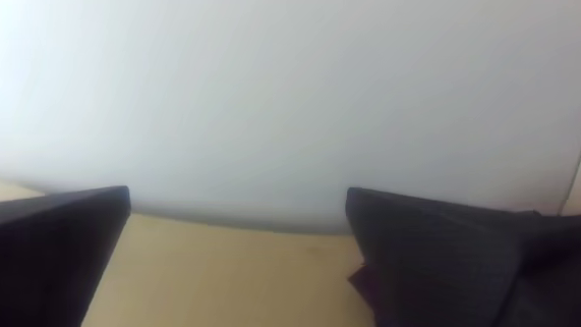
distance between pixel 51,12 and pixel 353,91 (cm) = 65.3
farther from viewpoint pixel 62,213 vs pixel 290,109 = pixel 290,109
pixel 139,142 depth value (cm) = 69.1
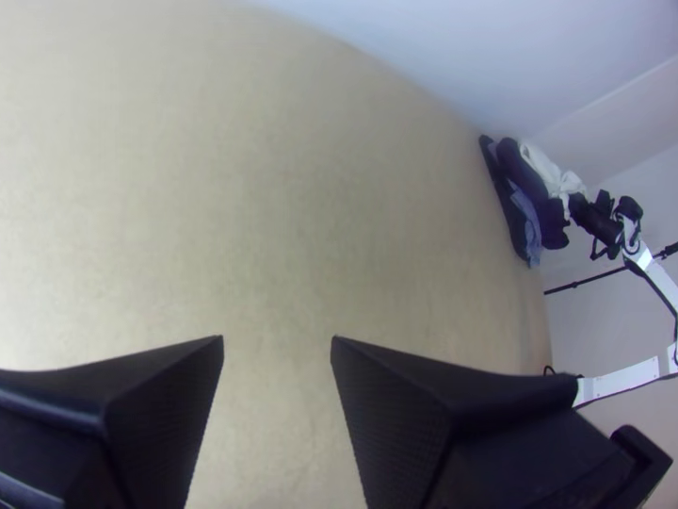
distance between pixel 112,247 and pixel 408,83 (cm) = 60.2
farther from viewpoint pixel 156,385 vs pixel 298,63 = pixel 298,63
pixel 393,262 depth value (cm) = 35.8
